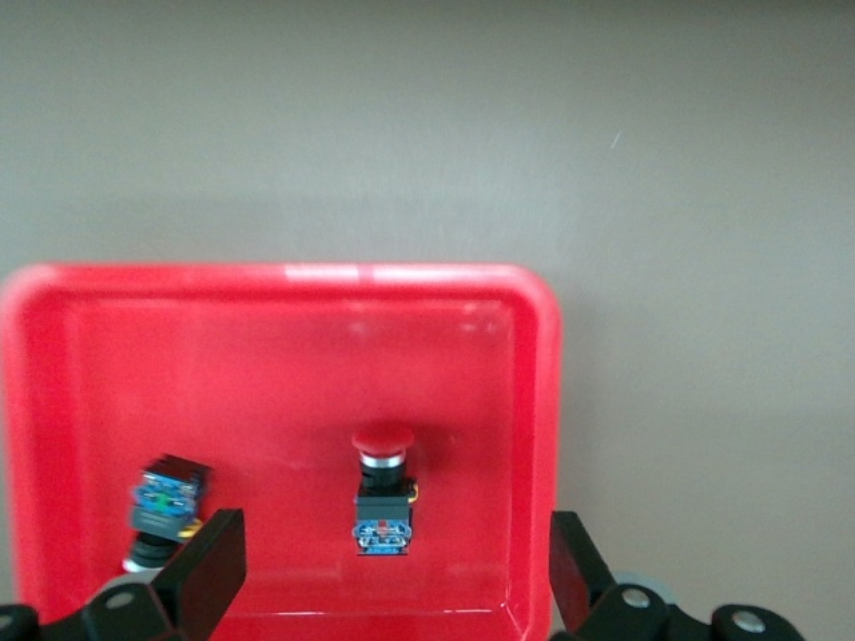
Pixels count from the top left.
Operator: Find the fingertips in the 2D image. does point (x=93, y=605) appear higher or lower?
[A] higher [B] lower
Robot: B
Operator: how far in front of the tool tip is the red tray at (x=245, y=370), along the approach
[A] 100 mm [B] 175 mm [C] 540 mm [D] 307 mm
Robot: B
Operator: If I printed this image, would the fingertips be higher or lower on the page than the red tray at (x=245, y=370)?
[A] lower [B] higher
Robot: A
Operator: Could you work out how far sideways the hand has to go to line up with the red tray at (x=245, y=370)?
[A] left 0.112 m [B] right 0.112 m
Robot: A
